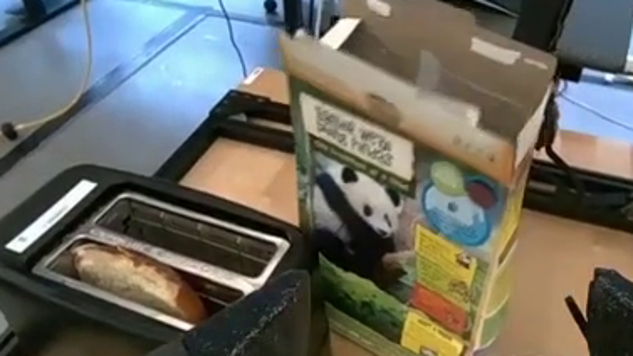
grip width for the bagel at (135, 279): 3 centimetres
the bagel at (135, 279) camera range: 33 centimetres
